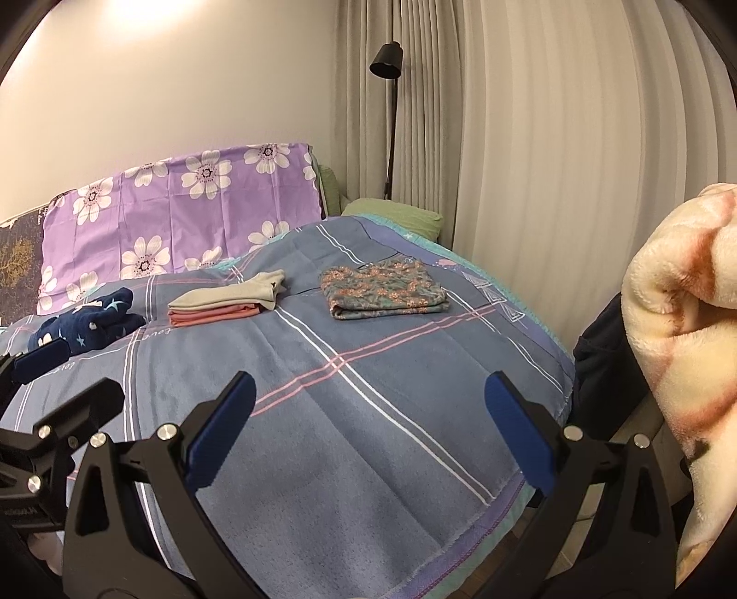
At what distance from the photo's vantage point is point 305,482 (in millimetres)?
223

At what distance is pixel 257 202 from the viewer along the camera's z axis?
1.169 metres

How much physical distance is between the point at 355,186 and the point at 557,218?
1.080m

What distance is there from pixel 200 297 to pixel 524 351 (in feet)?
2.080

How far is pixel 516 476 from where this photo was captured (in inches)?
8.82

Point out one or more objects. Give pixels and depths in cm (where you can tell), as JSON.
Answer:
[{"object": "folded floral garment", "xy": [384, 288], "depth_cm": 52.2}, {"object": "cream fleece blanket", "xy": [681, 323]}, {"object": "blue plaid bedspread", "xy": [350, 391], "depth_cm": 32.7}]

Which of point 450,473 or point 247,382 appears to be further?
point 450,473

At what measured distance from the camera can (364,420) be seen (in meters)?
0.292

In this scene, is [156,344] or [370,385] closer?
[370,385]

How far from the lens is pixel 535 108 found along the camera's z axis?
686 millimetres

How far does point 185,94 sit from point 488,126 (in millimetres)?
1405

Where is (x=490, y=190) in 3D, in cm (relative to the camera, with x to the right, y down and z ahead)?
(45.3, -37.9, 93.4)

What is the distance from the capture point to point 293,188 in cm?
126.2

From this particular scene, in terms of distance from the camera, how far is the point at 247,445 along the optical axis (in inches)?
9.95

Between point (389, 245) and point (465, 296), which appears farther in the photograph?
point (389, 245)

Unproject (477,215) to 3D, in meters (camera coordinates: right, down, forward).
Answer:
(0.423, -0.297, 1.012)

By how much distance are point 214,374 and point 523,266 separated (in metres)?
0.993

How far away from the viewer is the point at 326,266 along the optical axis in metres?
0.778
